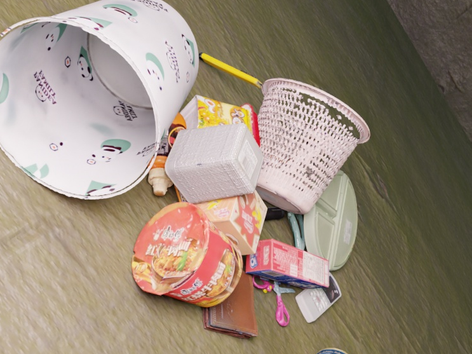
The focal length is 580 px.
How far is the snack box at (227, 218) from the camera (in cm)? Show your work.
Opposite edges: (206, 202), (254, 253)
Physical size ≈ 11.2 cm
Size in pixels = √((254 − 206)² + (253 − 202)²) = 70 px
Distance from the camera = focal length × physical size / size in pixels = 580 × 11.2 / 70 = 92.8 cm
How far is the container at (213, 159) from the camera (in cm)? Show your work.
Opposite edges: (165, 163), (262, 163)
Physical size ≈ 14.4 cm
Size in pixels = 262 − 165 = 97 px
Distance from the camera = focal length × physical size / size in pixels = 580 × 14.4 / 97 = 86.1 cm
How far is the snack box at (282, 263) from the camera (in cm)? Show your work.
Opposite edges: (246, 257), (329, 278)
Physical size ≈ 15.4 cm
Size in pixels = √((329 − 246)² + (278 − 257)²) = 86 px
Distance from the camera = focal length × physical size / size in pixels = 580 × 15.4 / 86 = 103.9 cm
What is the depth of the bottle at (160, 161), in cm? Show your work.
Opposite edges: (178, 113), (158, 196)
Physical size ≈ 13.9 cm
Size in pixels = √((178 − 158)² + (196 − 113)²) = 85 px
Distance from the camera = focal length × physical size / size in pixels = 580 × 13.9 / 85 = 94.8 cm
